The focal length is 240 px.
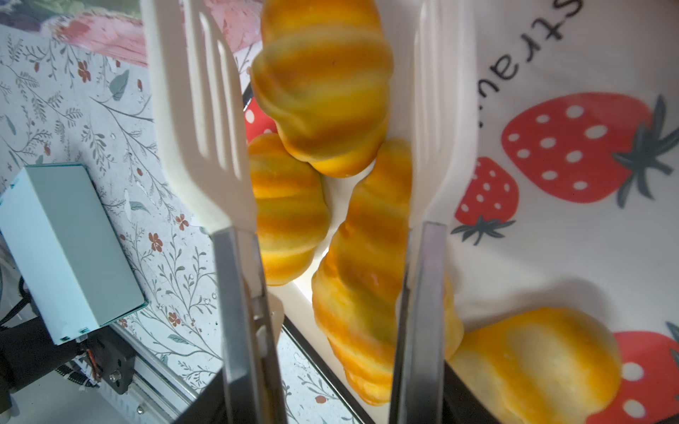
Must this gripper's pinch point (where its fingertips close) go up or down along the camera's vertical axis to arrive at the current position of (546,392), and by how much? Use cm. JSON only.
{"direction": "down", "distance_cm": 2.7}

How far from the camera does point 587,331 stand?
0.344 feet

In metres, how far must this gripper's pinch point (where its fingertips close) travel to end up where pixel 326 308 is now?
0.030

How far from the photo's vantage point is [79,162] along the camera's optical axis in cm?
25.2

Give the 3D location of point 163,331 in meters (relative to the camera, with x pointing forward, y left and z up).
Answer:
(0.255, 0.187, -0.127)

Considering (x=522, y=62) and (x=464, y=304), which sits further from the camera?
(x=464, y=304)

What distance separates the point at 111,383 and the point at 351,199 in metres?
0.394

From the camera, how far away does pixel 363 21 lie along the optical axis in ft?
0.320

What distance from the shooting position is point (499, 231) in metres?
0.128

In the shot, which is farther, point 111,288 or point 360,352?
point 111,288

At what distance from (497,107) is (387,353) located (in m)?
0.124

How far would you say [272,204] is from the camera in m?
0.126

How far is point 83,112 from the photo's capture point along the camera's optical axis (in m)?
0.234

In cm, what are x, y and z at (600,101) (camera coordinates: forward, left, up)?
(10.5, -11.7, 4.4)

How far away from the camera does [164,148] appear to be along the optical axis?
5.8 centimetres

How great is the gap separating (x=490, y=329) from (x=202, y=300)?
233mm

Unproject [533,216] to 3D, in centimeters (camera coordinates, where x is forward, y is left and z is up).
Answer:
(12.1, -10.1, -0.5)

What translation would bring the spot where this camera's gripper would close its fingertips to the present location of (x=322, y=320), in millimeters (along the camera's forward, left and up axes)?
(33, 7, -7)

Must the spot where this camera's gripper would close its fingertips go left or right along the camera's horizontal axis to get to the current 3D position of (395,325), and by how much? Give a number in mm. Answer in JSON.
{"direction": "right", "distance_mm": 27}

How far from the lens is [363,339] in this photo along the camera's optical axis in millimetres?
111

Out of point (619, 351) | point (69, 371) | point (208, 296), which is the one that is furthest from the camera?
point (69, 371)

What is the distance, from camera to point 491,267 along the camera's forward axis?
132 millimetres

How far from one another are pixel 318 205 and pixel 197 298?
6.69 inches

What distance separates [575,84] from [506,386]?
13.4 centimetres

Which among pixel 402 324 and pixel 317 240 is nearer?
pixel 402 324

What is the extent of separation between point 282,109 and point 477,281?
5.33 inches

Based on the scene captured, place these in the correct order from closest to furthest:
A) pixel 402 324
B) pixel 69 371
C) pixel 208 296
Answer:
pixel 402 324
pixel 208 296
pixel 69 371
